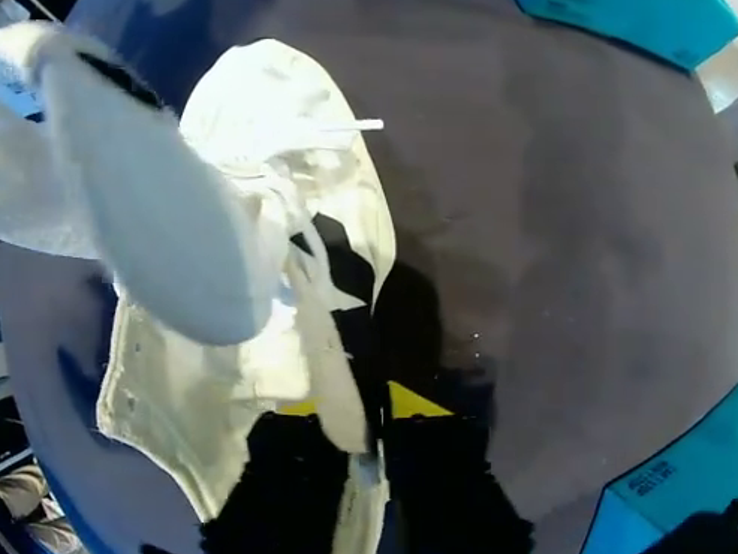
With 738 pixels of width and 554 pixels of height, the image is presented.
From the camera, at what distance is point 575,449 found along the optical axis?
0.552 feet

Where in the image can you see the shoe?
[244, 199]

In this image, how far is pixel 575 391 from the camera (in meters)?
0.17

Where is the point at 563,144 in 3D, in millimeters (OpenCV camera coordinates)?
(136, -91, 174)

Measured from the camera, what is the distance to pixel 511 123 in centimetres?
17.5

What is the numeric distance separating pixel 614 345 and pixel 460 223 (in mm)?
146

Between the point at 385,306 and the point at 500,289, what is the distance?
6.8 centimetres

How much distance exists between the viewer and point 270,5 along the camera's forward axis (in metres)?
0.18

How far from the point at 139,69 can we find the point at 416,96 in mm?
251

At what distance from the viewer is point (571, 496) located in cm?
16.7

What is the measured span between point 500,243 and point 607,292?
0.09 metres

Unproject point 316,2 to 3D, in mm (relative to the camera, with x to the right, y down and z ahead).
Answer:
(-43, -222, 180)

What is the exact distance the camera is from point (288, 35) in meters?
0.18

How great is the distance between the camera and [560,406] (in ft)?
0.56

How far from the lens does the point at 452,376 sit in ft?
0.56
